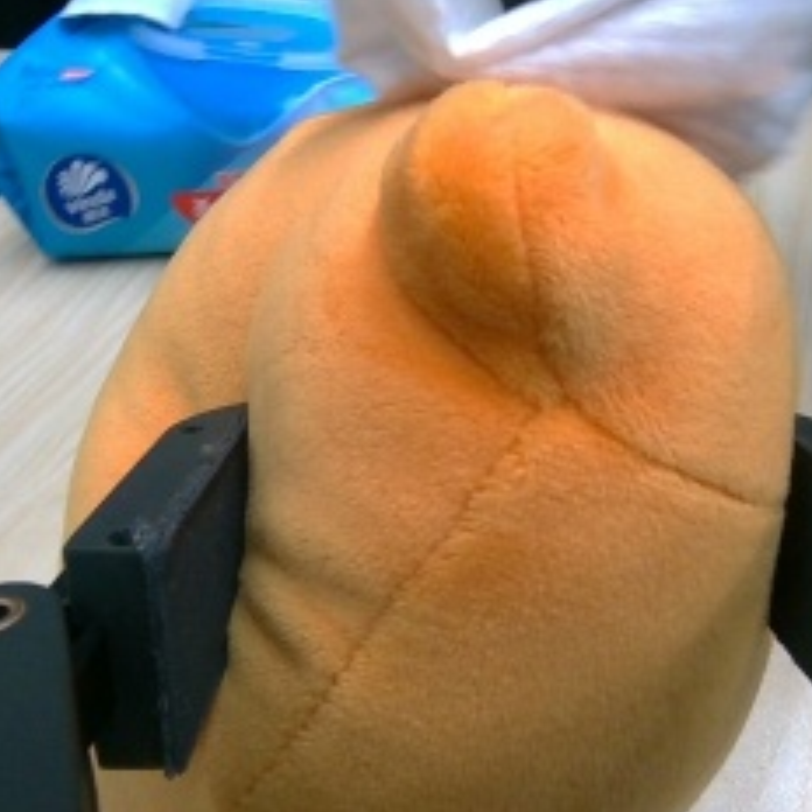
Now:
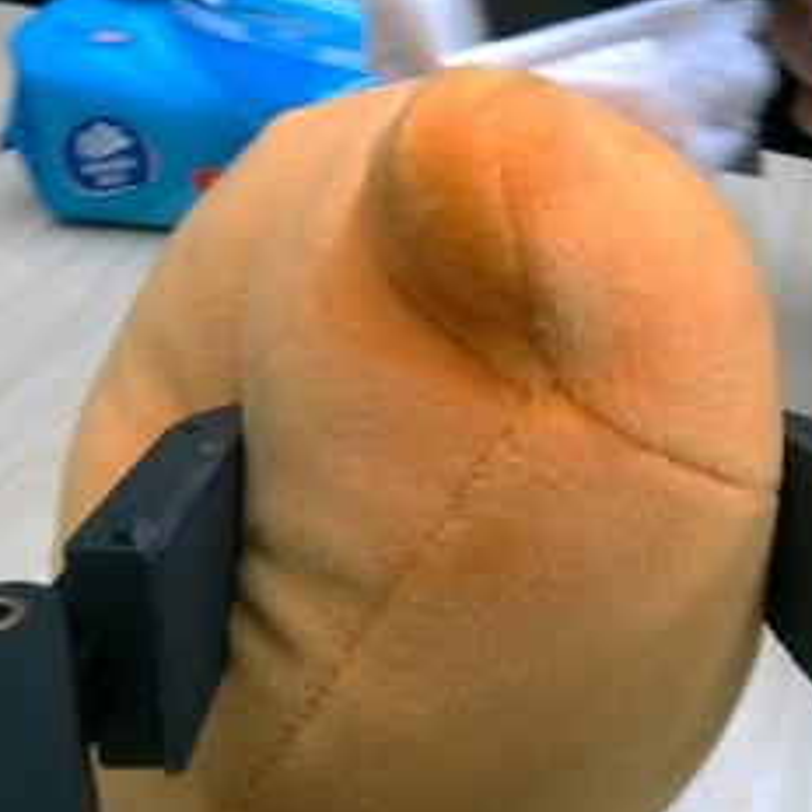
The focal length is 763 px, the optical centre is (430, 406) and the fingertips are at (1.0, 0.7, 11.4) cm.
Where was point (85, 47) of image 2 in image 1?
[53, 88]
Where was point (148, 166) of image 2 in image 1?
[129, 196]
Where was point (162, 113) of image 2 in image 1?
[134, 144]
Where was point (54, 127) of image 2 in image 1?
[34, 171]
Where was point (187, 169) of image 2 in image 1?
[166, 195]
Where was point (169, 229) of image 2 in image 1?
[167, 248]
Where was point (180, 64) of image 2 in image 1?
[145, 93]
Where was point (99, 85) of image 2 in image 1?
[70, 125]
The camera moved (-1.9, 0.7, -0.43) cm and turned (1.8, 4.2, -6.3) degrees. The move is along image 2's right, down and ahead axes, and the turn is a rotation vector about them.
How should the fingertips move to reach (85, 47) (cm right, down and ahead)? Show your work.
Match in image 1: (53, 88)
Lens distortion: small
With the camera's turn undone = (53, 88) rotated by (-1.8, -4.2, 6.3) degrees = (24, 61)
Disparity in x = 24 - 85 = -61 px
Pixels from centre = 24 - 430 = -406 px
Depth = (focal length * move right - pixels from centre * move ahead) / disparity = (763 * (-1.9) - (-406) * (-0.43)) / (-61) = (-1449.7 - 174.58) / (-61) = -1624.28 / (-61) = 26.6 cm
Right of the camera ≈ -12.2 cm
Down from the camera ≈ -12.7 cm
Offset = (right, down, depth) - fingertips = (-12.2, -12.7, 26.6) - (1.0, 0.7, 11.4) = (-13.2, -13.4, 15.2) cm
Would the fingertips close on that exact spot? no
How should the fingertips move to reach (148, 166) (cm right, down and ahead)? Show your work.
Match in image 1: (129, 196)
Lens distortion: small
With the camera's turn undone = (129, 196) rotated by (-1.8, -4.2, 6.3) degrees = (90, 180)
Disparity in x = 90 - 148 = -58 px
Pixels from centre = 90 - 430 = -340 px
Depth = (focal length * move right - pixels from centre * move ahead) / disparity = (763 * (-1.9) - (-340) * (-0.43)) / (-58) = (-1449.7 - 146.2) / (-58) = -1595.9 / (-58) = 27.5 cm
Right of the camera ≈ -10.3 cm
Down from the camera ≈ -8.8 cm
Offset = (right, down, depth) - fingertips = (-10.3, -8.8, 27.5) - (1.0, 0.7, 11.4) = (-11.3, -9.5, 16.1) cm
Would the fingertips close on that exact spot? no
